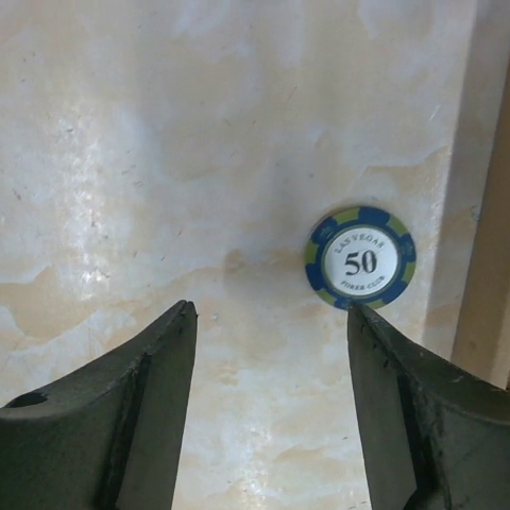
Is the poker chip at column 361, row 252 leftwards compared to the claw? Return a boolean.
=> False
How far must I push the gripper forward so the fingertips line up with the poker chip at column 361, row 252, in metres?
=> 0.026 m.
